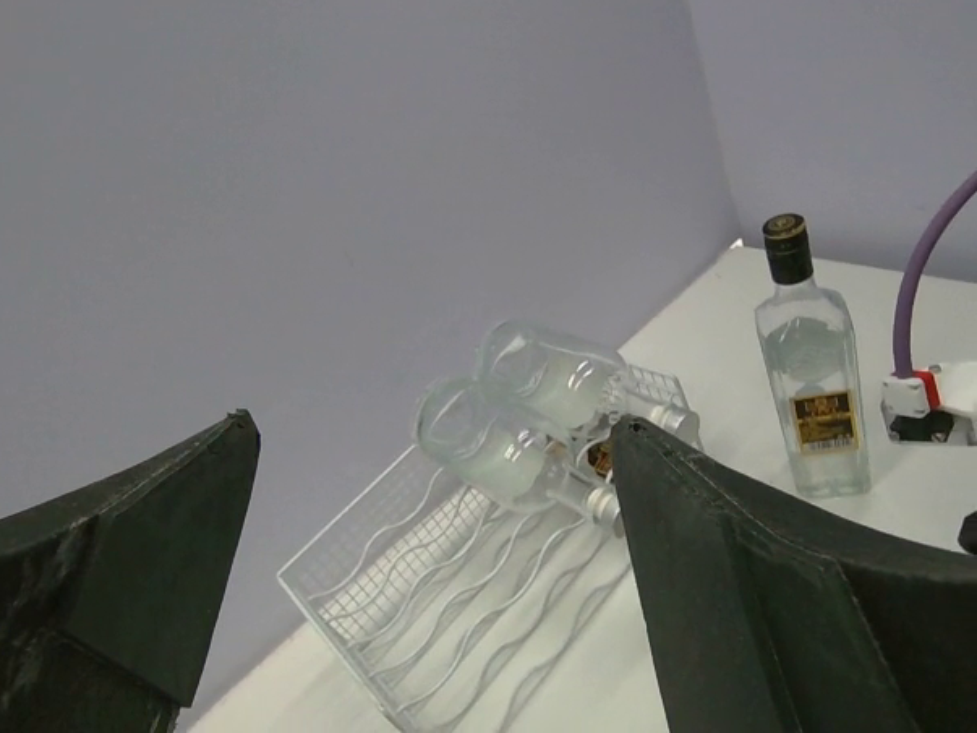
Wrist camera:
**How far does the hand have to reach forward to get level with the dark cap @ (788, 247)? Tell me briefly.**
0.271 m or so.

**To get my fingers lined up with the dark cap @ (788, 247), which way and how far do I move sideways? Tell me briefly.**
Around 0.244 m to the right.

